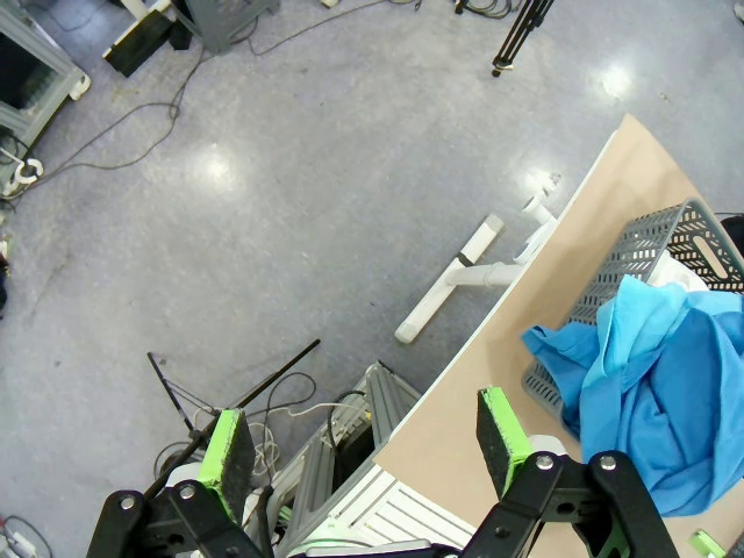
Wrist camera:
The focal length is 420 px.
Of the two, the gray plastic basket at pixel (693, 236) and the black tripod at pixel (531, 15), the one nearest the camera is the gray plastic basket.
